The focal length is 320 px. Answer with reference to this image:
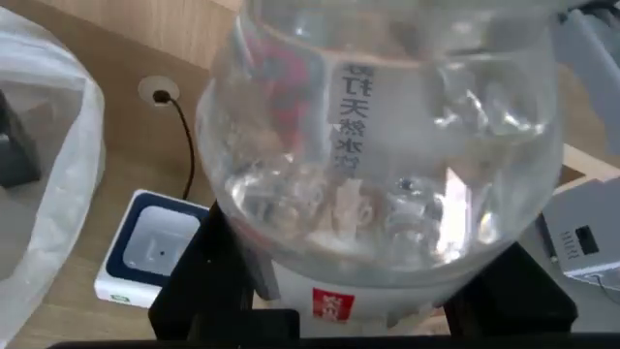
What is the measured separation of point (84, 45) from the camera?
1.525ft

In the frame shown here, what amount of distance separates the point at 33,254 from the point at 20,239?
7.8 cm

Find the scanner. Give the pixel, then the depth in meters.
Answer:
(150, 247), 0.345 meters

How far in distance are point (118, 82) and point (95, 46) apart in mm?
71

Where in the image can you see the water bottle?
(387, 166)

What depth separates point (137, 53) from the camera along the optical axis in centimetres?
49.6

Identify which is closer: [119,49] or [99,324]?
[99,324]

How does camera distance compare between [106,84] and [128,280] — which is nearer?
[128,280]

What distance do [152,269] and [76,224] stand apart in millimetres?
88

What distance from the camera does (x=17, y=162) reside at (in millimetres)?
331

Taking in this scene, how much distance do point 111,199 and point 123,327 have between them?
0.502 ft

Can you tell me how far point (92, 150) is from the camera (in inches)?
13.44

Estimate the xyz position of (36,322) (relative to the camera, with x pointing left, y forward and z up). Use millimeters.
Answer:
(264, 303, -145)

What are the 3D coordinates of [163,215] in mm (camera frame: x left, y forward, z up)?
(167, 363, -49)

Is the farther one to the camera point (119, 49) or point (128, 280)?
point (119, 49)

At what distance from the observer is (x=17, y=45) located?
1.077 ft

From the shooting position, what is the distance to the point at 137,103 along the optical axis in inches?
18.19

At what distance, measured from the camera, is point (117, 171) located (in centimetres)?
40.9

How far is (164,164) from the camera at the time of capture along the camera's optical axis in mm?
436
